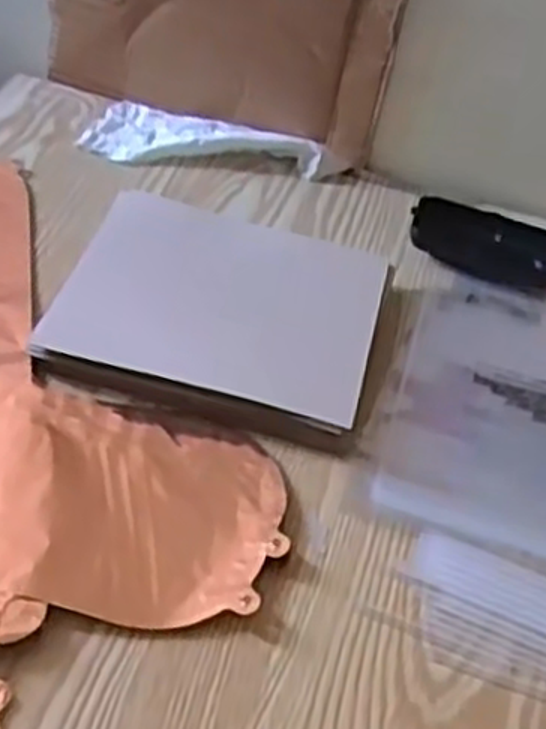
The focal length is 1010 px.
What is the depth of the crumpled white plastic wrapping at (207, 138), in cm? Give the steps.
Edges: (80, 133), (336, 170)
Actual span: about 20.1 cm
Span in the image = sqrt((336 - 80)^2 + (170 - 133)^2) = 259 px
Distance from the camera = focal length * actual span / span in the image = 1010 * 20.1 / 259 = 78.4 cm
